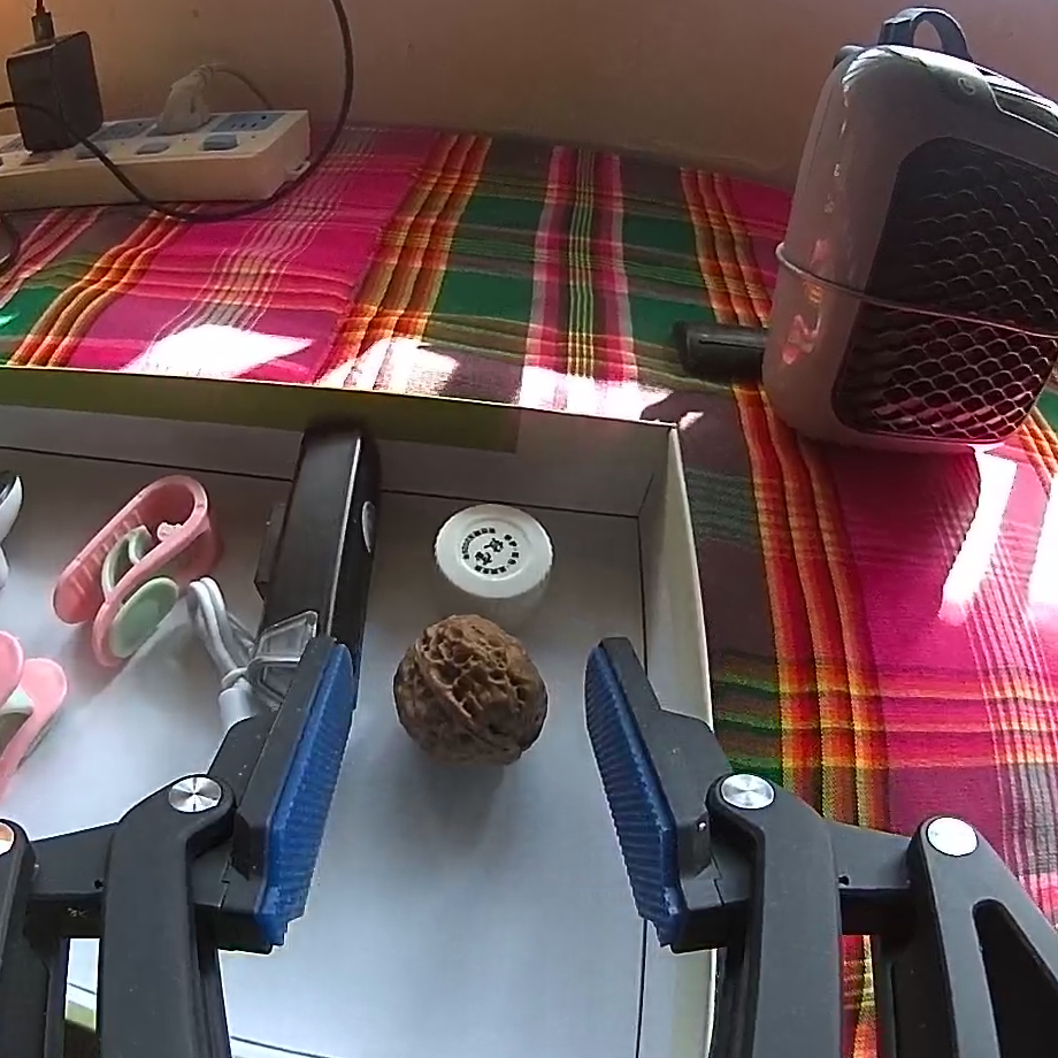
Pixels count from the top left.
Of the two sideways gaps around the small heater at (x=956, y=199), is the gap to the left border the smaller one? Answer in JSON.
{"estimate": "no"}
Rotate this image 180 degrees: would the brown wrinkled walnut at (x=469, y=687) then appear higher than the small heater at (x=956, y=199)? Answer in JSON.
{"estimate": "yes"}
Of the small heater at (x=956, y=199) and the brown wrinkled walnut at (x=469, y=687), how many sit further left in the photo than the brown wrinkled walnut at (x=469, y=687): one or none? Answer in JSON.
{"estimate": "none"}
